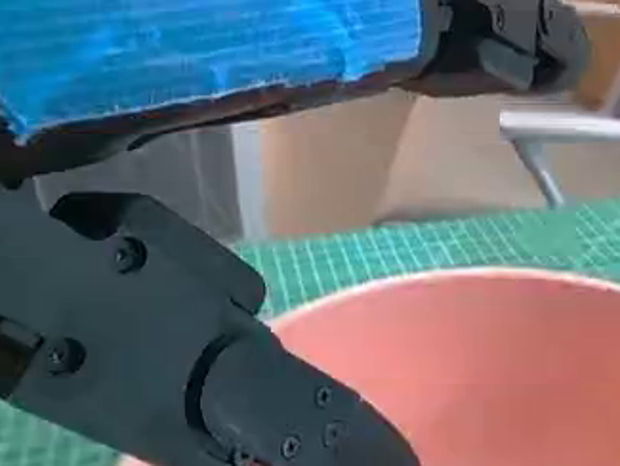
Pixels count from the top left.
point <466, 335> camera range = 25 centimeters.
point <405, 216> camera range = 103 centimeters.
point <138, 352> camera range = 9 centimeters.
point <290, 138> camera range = 235 centimeters.
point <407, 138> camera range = 125 centimeters.
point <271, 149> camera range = 229 centimeters.
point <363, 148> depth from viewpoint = 228 centimeters.
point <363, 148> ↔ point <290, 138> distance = 23 centimeters.
